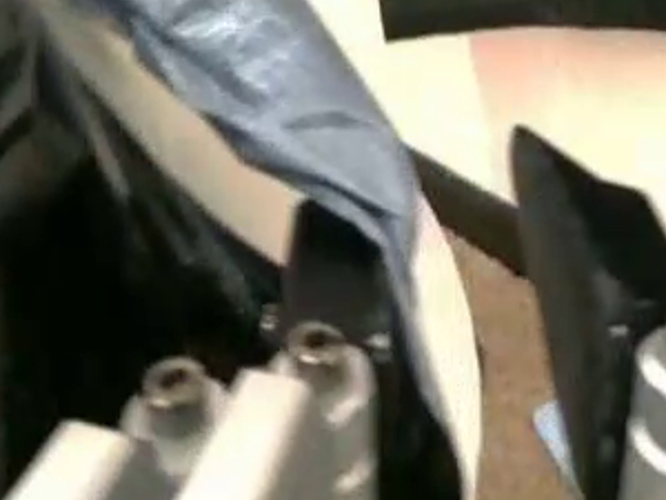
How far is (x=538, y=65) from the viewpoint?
1.398ft

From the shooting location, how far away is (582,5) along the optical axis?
0.350 meters

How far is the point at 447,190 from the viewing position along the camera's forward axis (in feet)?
1.840

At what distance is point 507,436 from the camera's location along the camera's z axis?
1.625ft

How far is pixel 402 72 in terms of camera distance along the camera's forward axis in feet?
1.717

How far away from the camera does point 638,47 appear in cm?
36.5

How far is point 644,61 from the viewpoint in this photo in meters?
0.367

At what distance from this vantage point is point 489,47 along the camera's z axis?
449mm

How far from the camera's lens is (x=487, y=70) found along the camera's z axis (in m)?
0.461
